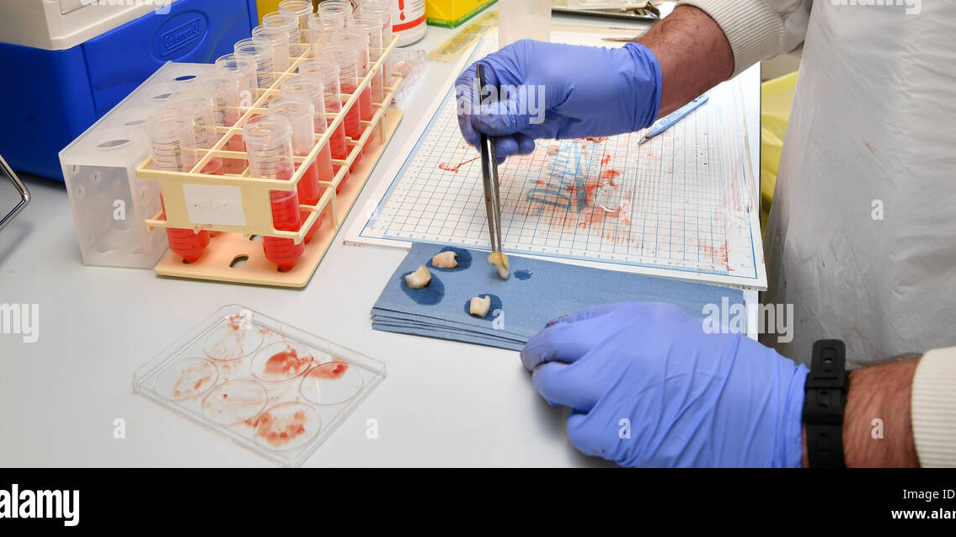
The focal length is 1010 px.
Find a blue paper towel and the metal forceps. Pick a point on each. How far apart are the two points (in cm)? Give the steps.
Blue paper towel: at (520, 296), depth ≈ 69.7 cm
Metal forceps: at (489, 172), depth ≈ 76.8 cm
Difference in the image plane ≈ 8.6 cm
Depth difference = 76.8 - 69.7 = 7.1 cm
Straight-line distance = √(difference in the image plane² + depth difference²) = √(8.6² + 7.1²) = 11.2 cm
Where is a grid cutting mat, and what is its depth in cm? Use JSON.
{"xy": [590, 196], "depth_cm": 81.7}
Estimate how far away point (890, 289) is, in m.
0.713
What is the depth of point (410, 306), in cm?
68.4
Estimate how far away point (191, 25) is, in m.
0.865
